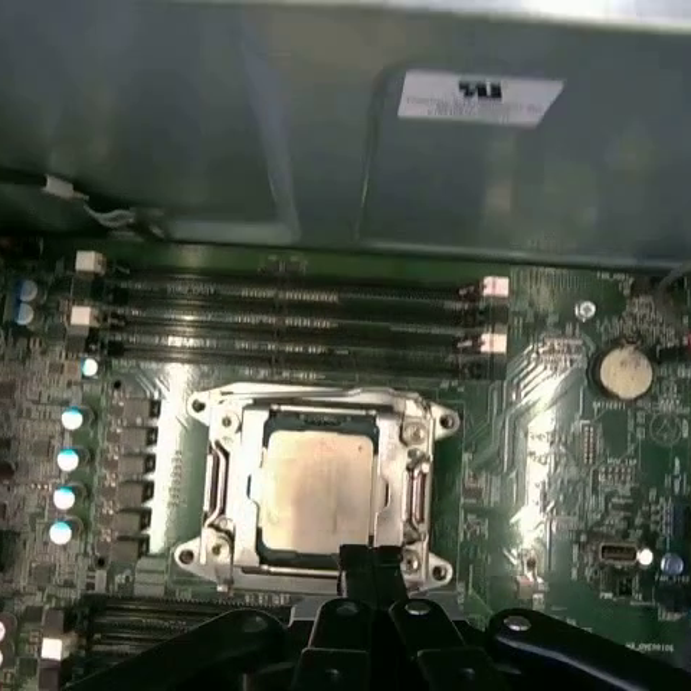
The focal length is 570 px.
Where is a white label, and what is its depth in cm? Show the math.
Location: (514, 101)
Opposite edges: (402, 93), (550, 104)
Apparent size = √((550 - 402)² + (104 - 93)²) = 148 px
Physical size ≈ 2.9 cm
Distance = focal length · physical size / apparent size = 570 · 2.9 / 148 = 11.2 cm
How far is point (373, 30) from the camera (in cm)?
9.4
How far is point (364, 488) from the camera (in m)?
0.206
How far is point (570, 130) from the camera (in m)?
0.122
